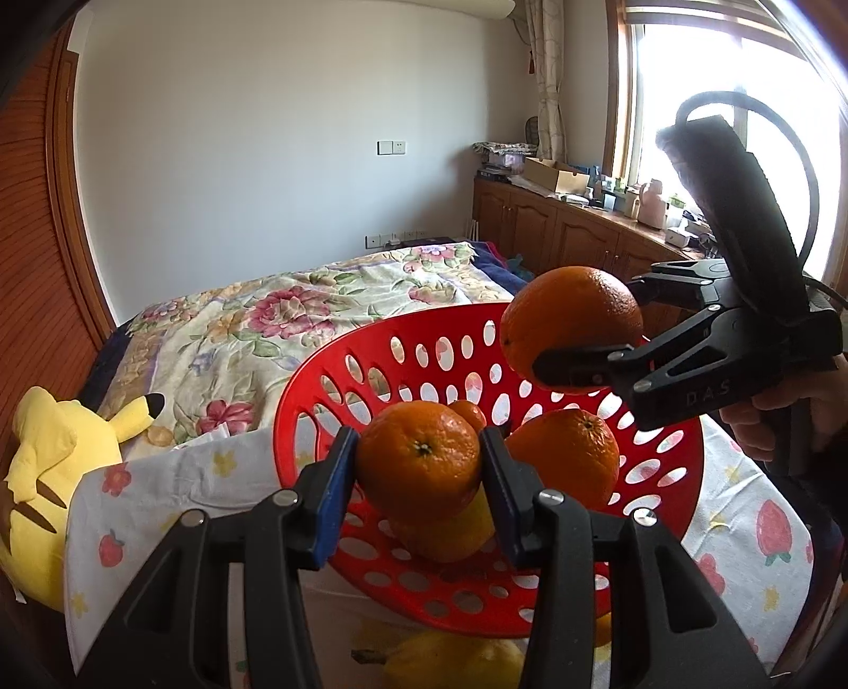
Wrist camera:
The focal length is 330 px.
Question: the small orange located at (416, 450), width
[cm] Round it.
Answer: Roughly 4 cm.

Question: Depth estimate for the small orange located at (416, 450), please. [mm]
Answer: Roughly 98 mm from the viewpoint.

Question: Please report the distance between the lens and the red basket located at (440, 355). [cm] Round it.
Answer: I'd say 26 cm.

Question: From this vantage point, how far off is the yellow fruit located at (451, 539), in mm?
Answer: 133 mm or so.

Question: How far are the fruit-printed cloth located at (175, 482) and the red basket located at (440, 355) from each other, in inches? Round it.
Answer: About 10 in.

